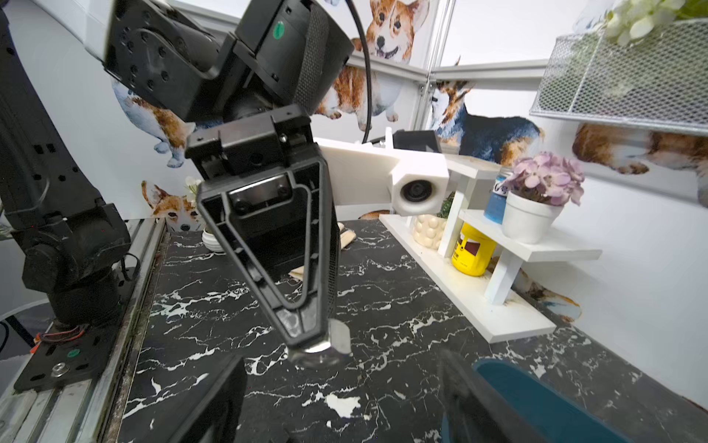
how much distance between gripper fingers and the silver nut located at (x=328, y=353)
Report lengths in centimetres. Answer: About 1.1 centimetres.
